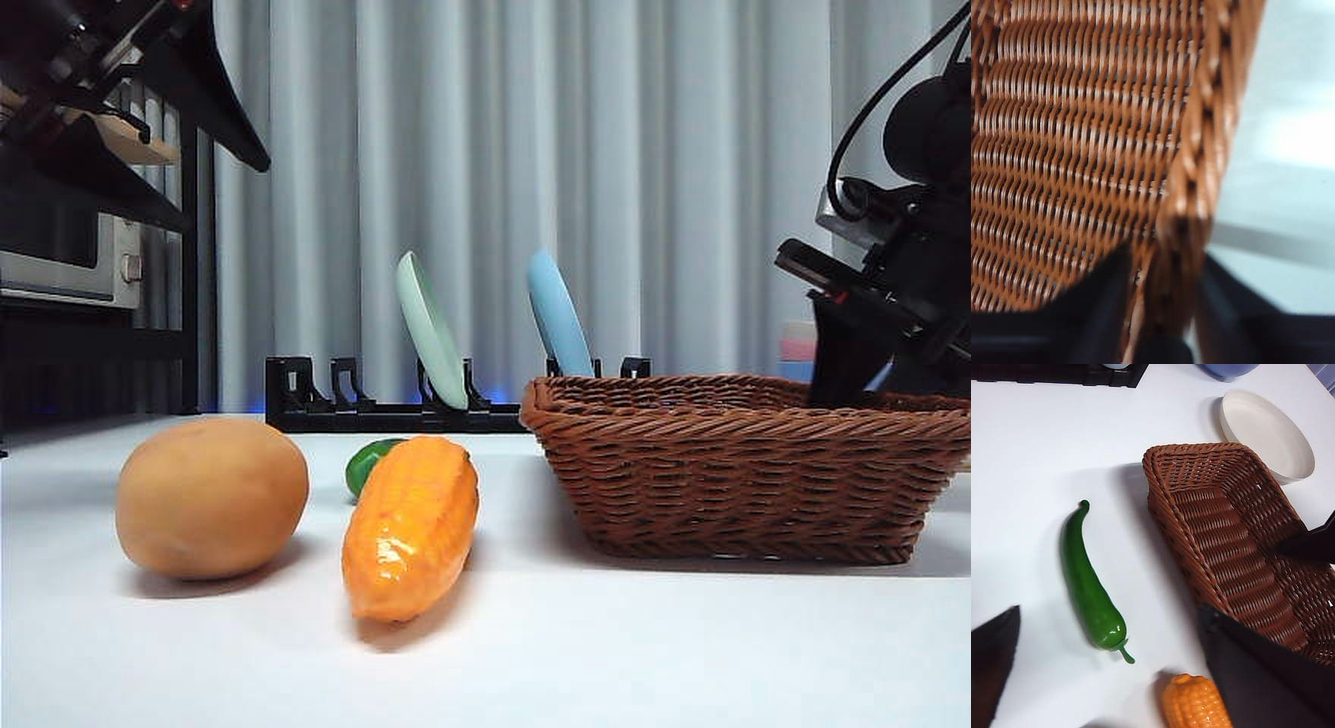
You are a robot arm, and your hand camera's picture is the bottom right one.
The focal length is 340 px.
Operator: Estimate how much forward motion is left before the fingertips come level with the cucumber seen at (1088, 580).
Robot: 163 millimetres
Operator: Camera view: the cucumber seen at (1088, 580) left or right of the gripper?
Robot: left
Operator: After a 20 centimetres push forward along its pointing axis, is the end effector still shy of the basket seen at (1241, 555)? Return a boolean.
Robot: true
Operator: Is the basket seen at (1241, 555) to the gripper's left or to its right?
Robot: right
